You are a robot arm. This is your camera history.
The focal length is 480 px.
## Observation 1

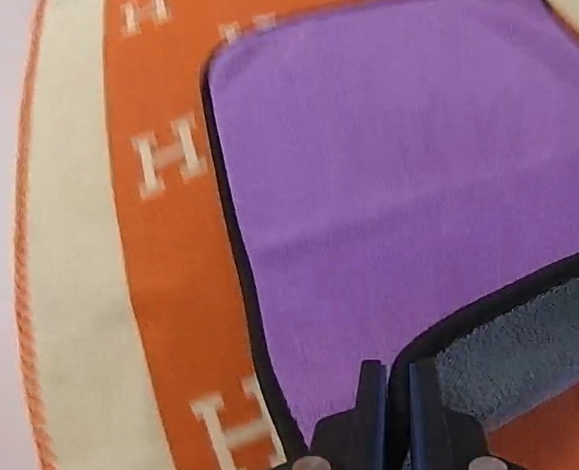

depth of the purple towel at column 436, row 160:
10.6in
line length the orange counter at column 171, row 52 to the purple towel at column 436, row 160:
8.6in
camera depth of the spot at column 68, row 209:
11.5in
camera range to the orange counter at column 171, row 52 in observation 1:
13.7in
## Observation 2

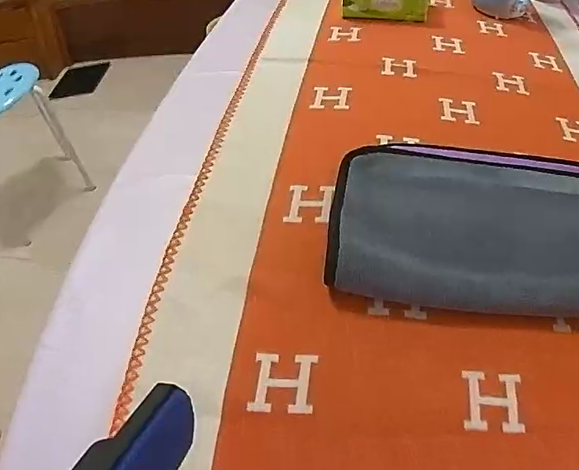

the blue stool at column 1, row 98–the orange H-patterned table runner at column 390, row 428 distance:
56.0in
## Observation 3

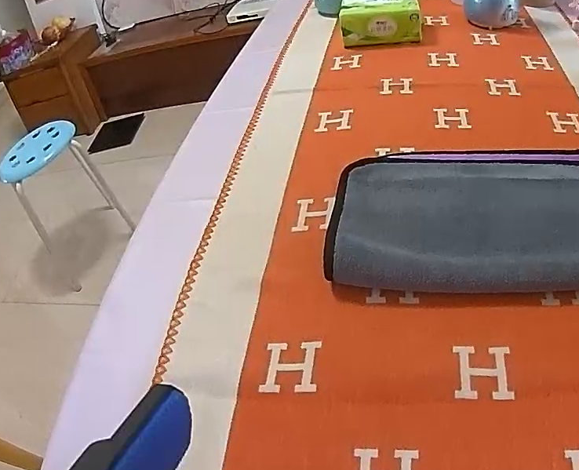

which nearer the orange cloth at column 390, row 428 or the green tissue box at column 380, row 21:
the orange cloth
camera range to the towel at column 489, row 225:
16.4in
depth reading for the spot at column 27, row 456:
42.4in
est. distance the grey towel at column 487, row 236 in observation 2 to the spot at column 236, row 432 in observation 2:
10.1in
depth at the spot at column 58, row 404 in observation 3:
51.9in
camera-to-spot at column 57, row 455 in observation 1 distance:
8.7in
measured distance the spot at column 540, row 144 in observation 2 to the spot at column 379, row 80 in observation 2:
8.4in
